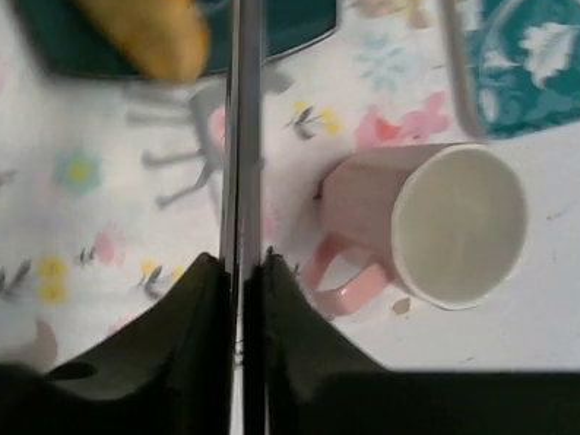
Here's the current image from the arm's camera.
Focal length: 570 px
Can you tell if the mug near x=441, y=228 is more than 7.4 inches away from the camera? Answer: Yes
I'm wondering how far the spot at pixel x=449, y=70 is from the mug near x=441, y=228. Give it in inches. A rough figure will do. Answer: About 6 inches
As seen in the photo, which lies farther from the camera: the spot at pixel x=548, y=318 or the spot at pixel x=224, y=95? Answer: The spot at pixel x=548, y=318
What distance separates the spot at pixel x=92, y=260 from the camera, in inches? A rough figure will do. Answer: About 13 inches
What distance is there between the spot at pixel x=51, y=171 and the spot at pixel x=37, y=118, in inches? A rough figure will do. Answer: About 1 inch
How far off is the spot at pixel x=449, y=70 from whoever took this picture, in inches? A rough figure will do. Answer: About 16 inches
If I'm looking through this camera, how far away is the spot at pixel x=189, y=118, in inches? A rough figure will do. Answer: About 13 inches
